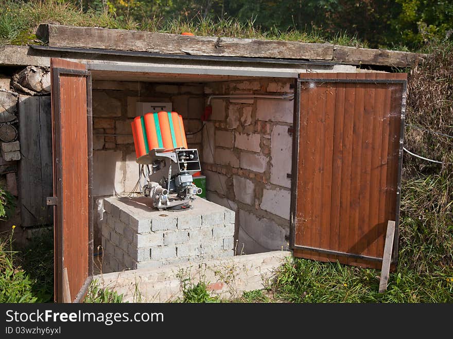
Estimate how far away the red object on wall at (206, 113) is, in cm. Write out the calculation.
Endpoints: (209, 105), (205, 121)
Real size ≈ 27.4 cm
Size in pixels = √((209 - 205)² + (121 - 105)²) = 16 px
Focal length ≈ 470 px
Distance from the camera = focal length × real size / size in pixels = 470 × 27.4 / 16 = 804.9 cm
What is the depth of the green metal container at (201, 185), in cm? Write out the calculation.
Endpoints: (200, 175), (200, 197)
Real size ≈ 36.6 cm
Size in pixels = 197 - 175 = 22 px
Distance from the camera = focal length × real size / size in pixels = 470 × 36.6 / 22 = 781.9 cm
